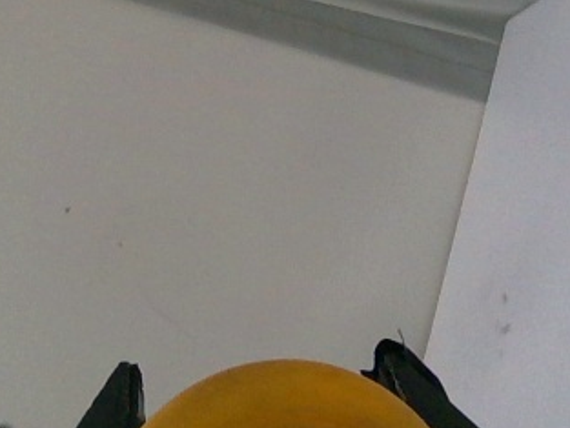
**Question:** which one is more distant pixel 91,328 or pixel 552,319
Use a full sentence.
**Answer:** Of pixel 91,328 and pixel 552,319, the one with the larger depth is pixel 91,328.

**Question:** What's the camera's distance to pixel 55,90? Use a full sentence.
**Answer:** The camera depth at pixel 55,90 is 79.7cm.

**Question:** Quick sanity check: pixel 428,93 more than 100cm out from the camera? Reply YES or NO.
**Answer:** NO

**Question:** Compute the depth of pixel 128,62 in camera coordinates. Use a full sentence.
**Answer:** Along the camera's viewing axis, pixel 128,62 is 80.8cm out.

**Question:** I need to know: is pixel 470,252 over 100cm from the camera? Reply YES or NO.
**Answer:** NO

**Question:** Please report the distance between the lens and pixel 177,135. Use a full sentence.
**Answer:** Measured from the camera, pixel 177,135 is 82.2cm away.

